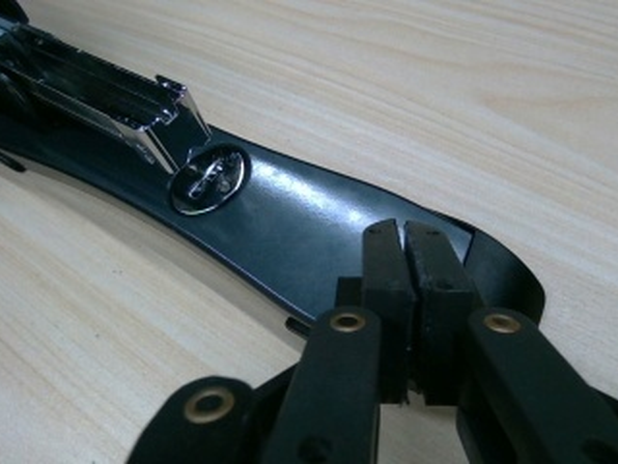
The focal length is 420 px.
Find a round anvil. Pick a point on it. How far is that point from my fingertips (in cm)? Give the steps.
Where the fingertips would meet: at (397, 256), depth ≈ 11.2 cm
Round anvil: at (207, 178), depth ≈ 13.2 cm
Forward = object depth - fingertip depth = 13.2 - 11.2 = 2.0 cm
Right of the fingertips ≈ -5.8 cm
Down from the fingertips ≈ -2.3 cm
Total distance = √(forward² + right² + down²) = √(2.0² + (-5.8)² + (-2.3)²) = 6.6 cm
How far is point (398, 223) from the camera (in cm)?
10.3
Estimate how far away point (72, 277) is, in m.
0.140
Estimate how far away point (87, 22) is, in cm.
21.4
